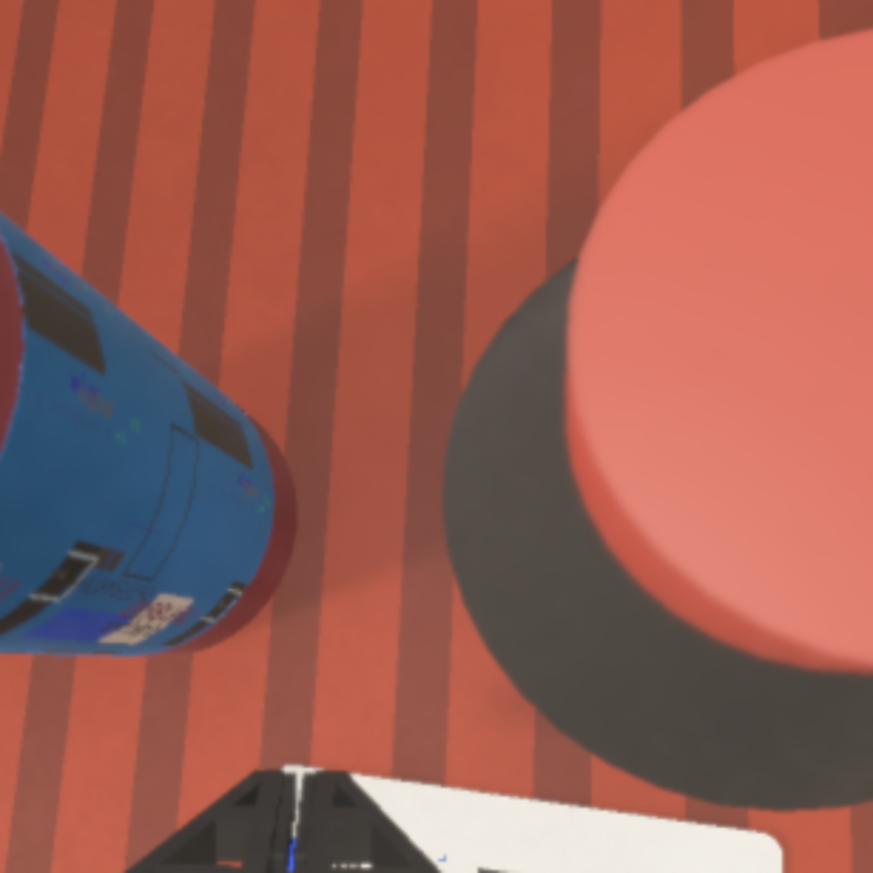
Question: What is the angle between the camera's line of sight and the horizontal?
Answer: 74 degrees

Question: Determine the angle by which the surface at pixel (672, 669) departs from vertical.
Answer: 28 degrees

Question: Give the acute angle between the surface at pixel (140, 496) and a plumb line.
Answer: 0 degrees

